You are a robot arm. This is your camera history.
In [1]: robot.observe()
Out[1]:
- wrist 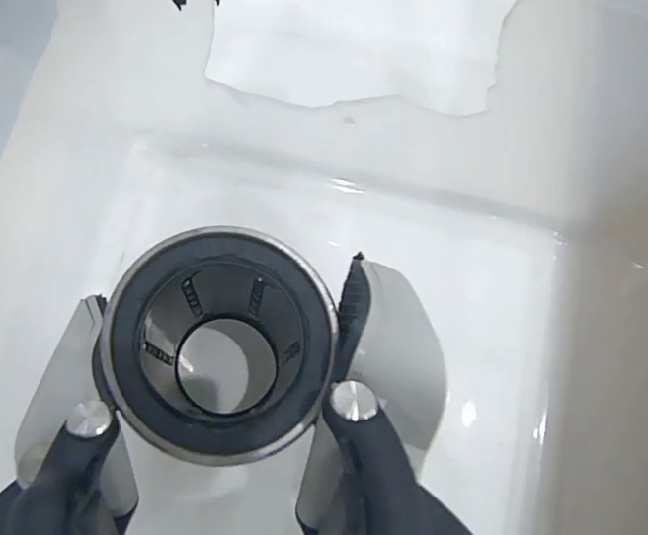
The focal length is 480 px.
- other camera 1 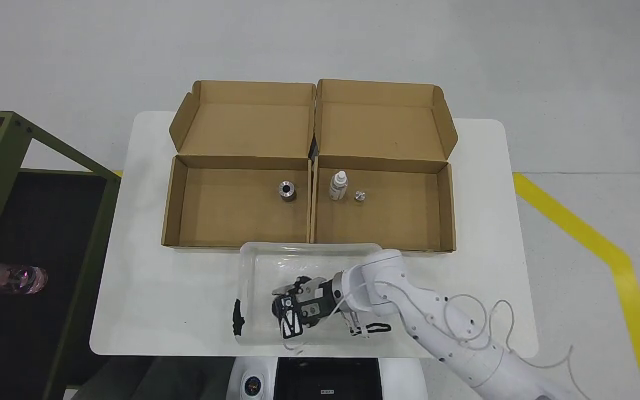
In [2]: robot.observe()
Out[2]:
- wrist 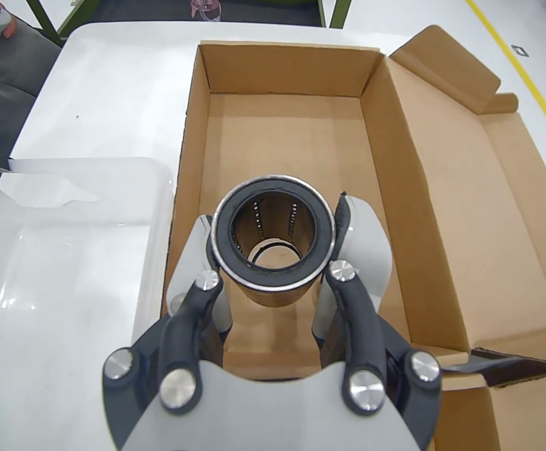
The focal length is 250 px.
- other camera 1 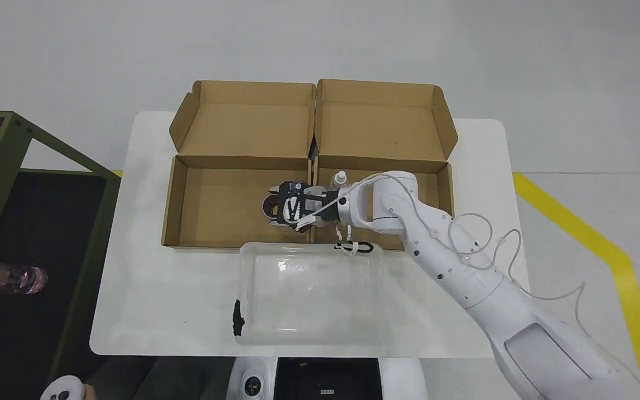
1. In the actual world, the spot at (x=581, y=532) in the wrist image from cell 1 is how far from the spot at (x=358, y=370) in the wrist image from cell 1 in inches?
4.2 in
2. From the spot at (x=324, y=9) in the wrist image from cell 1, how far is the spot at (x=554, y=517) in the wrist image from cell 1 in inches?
6.7 in
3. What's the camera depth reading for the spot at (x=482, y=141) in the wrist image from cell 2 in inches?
12.7 in
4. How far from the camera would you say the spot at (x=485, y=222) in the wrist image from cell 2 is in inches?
9.3 in
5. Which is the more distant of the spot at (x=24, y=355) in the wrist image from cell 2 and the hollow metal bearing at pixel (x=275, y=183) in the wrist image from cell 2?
the spot at (x=24, y=355) in the wrist image from cell 2
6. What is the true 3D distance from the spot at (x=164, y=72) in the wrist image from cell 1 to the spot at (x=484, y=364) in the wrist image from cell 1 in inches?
5.9 in
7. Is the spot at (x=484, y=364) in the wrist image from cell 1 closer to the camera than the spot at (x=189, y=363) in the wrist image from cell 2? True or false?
false
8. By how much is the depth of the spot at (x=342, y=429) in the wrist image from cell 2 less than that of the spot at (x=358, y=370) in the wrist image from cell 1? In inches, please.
1.9 in
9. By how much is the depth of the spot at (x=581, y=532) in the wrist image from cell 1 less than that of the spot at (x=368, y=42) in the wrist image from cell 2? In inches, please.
9.2 in
